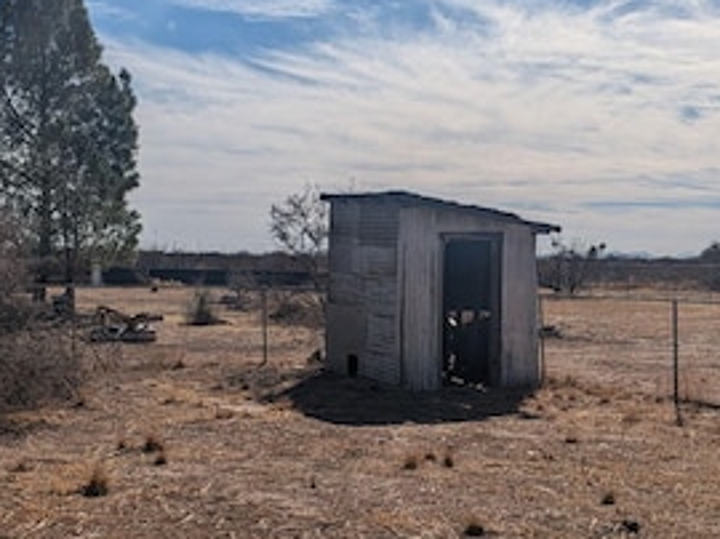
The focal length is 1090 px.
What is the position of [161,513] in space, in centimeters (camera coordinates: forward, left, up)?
(766, 142, -174)

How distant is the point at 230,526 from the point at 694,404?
8684 mm

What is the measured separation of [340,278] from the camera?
17.3m

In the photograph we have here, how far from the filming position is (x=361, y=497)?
852cm

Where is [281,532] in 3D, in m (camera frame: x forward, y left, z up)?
(7.27, 0.54, -1.75)

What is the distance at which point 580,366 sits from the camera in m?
20.5

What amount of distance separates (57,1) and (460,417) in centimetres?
1878

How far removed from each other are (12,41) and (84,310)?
738 cm

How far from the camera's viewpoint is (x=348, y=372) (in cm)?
1700

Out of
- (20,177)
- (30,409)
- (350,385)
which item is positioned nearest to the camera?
(30,409)

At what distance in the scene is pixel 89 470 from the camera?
8.81 metres

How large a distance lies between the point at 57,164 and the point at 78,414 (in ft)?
51.0

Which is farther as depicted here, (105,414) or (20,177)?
(20,177)

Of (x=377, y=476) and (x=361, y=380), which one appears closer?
(x=377, y=476)

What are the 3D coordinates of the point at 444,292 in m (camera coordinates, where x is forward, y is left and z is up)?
(17.66, -1.29, -0.36)

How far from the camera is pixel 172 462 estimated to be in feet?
31.7

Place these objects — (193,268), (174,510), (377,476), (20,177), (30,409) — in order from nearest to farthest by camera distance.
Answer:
(174,510)
(377,476)
(30,409)
(20,177)
(193,268)

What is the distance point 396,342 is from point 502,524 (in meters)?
8.51

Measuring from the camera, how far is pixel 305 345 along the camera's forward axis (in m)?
22.3

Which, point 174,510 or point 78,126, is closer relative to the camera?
point 174,510

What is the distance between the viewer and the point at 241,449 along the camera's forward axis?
10.6m

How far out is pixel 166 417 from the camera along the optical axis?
41.2ft

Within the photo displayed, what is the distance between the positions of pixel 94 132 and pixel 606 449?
19.6 metres
